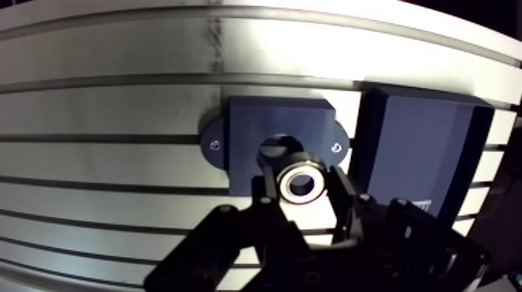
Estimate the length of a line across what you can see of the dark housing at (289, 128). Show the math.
Physical size: about 10.4 cm
Opposite edges: (205, 158), (335, 112)
Size in the image = sqrt((335 - 205)^2 + (158 - 112)^2) = 138 px
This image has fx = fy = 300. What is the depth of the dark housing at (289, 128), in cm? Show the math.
Depth = focal length * physical size / size in the image = 300 * 10.4 / 138 = 22.6 cm
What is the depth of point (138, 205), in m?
0.263
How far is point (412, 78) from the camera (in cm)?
21.8
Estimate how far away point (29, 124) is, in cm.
21.9
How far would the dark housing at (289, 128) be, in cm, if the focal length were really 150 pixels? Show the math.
Depth = focal length * physical size / size in the image = 150 * 10.4 / 138 = 11.3 cm
